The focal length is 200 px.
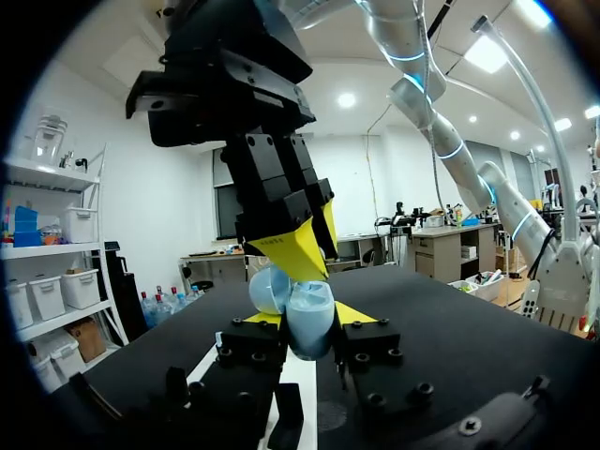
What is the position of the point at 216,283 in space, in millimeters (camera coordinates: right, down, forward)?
(-1437, 843, 2726)

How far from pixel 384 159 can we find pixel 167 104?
3.25m

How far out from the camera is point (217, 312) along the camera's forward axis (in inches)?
15.94

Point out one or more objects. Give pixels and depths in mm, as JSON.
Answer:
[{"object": "earbud case", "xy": [309, 322], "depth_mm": 88}]

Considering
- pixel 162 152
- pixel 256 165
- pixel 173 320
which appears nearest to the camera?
pixel 256 165

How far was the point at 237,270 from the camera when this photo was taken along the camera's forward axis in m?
2.72

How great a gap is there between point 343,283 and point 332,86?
2097 millimetres

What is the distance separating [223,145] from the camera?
9.430 feet

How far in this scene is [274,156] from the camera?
3.19 inches

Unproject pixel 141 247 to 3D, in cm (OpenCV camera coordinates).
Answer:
(-182.5, 20.7, 155.8)

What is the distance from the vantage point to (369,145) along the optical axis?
2887 mm

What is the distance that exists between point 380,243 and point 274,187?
8.609ft

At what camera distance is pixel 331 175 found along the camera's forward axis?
112.70 inches

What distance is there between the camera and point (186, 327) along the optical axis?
0.31 m

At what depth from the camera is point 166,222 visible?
2.07 m

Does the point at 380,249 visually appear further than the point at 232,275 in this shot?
No

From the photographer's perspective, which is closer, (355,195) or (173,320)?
(173,320)

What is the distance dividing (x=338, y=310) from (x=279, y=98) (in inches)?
4.45
